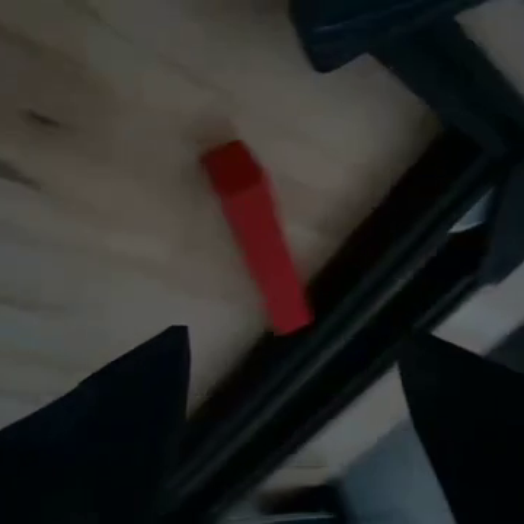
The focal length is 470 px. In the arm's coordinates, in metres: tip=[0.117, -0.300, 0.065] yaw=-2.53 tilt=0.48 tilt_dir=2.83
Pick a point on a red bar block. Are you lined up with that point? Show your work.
Red bar block: pixel (236, 172)
Where the gripper would land: (233, 207)
Error right in the image ≈ 0.003 m
Error up in the image ≈ 0.009 m
Image right, in the arm's axes = (cos(yaw), sin(yaw)) = (cos(-2.53), sin(-2.53)) = (-0.819, -0.574)
Image up, in the arm's axes = (-sin(yaw), cos(yaw)) = (0.574, -0.819)
Move = error right × image right + error up × image up = 0.003 × (-0.819, -0.574) + 0.009 × (0.574, -0.819) = (0.003, -0.009) m
Target = tip + move = (0.117, -0.300) + (0.003, -0.009) = (0.120, -0.309) m
Length of the move = √(0.003² + (-0.009)²) = 0.009 m
Lined up (within 0.02 m)? 0.009 < 0.02, so yes
